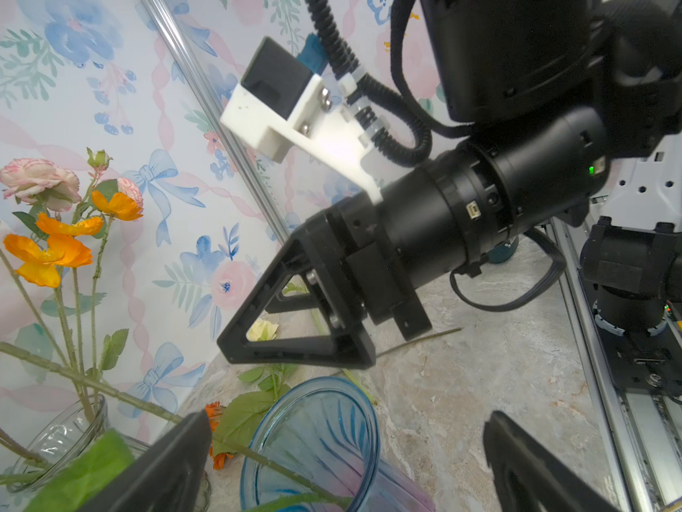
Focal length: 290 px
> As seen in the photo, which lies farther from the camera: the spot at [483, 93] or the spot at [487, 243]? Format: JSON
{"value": "spot at [487, 243]"}
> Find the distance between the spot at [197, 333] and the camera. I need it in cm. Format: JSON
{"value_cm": 68.7}
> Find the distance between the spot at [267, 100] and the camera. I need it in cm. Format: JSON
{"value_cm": 13.5}
